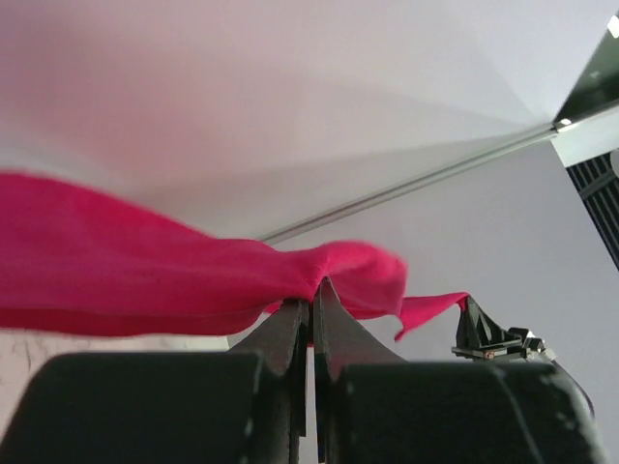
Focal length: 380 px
Out of the surface at (389, 61) and the surface at (581, 118), which is closer in?
Going with the surface at (389, 61).
What is the distance between the camera and the surface at (18, 376)? No need to be exact.
About 511 millimetres from the camera.
How far off is the surface at (274, 222) from whoever took this picture? No need to be exact.
It's about 1006 millimetres away.
From where the camera sits, does the surface at (310, 121) lie nearer than the surface at (574, 264)?
yes
Say the depth of the surface at (500, 161). No need to be exact.
About 910 millimetres from the camera.
